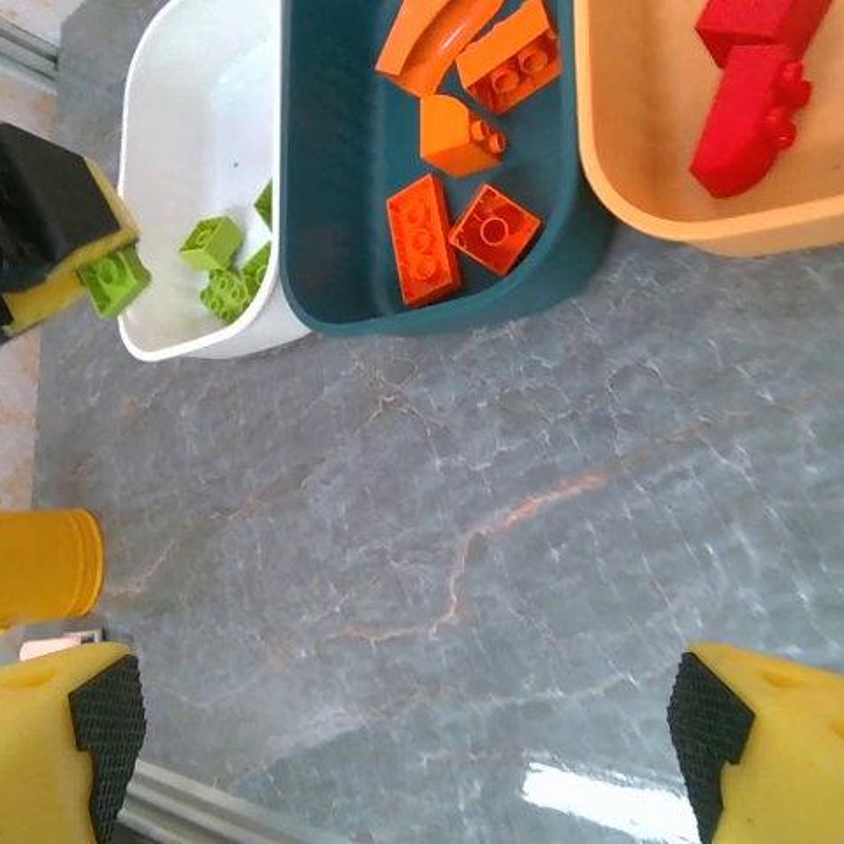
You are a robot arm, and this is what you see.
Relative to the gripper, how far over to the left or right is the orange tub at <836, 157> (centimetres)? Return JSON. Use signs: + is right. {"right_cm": 16.2}
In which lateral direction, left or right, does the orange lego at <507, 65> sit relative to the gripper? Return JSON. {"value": "right"}
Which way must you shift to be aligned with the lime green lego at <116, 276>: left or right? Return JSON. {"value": "left"}
